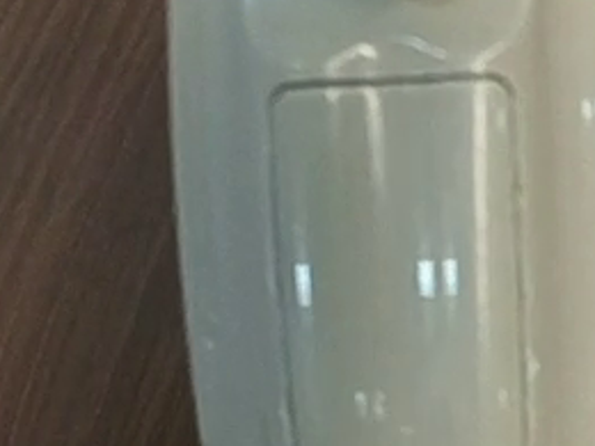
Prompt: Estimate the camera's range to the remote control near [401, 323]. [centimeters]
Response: roughly 7.3 cm

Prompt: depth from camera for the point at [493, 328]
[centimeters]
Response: roughly 7.1 cm

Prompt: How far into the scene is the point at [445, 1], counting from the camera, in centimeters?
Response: roughly 7.1 cm

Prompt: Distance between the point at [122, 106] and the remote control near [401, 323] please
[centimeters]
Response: roughly 33.2 cm

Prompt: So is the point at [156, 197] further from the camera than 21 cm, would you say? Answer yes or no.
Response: yes

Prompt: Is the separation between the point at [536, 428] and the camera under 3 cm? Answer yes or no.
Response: no

